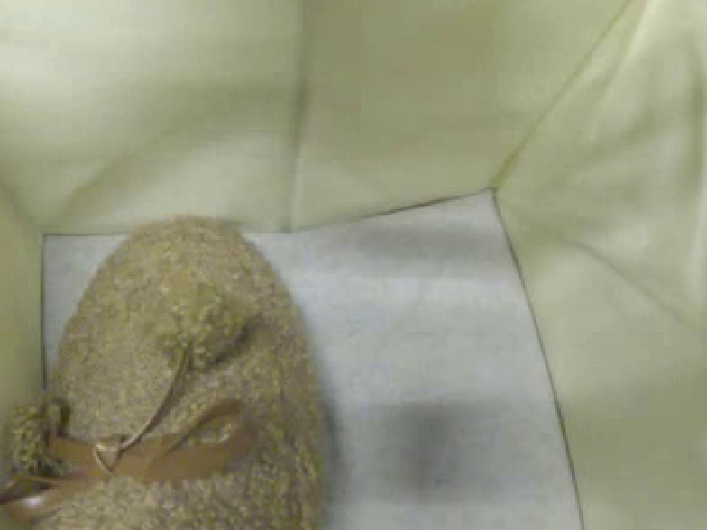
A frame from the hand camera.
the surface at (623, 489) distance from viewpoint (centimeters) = 16.5
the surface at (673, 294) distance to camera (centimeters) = 14.5
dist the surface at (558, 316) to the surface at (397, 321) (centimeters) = 5.8
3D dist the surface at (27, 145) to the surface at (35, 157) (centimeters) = 0.7
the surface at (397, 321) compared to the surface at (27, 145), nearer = surface at (27, 145)
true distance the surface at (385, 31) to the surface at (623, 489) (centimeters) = 16.7
